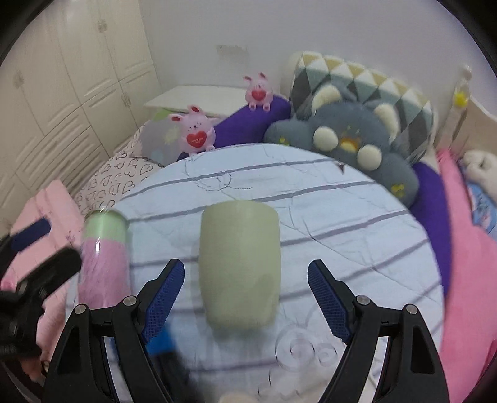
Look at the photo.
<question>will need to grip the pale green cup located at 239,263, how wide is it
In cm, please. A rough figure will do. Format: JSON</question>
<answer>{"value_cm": 7}</answer>
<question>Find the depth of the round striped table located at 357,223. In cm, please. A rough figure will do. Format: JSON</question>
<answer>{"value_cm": 22}</answer>
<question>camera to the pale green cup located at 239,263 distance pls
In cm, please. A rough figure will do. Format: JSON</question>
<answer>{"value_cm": 14}</answer>
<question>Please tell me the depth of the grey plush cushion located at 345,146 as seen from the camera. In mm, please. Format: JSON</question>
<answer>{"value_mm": 594}</answer>
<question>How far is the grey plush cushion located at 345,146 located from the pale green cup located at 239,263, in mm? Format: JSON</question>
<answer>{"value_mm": 647}</answer>
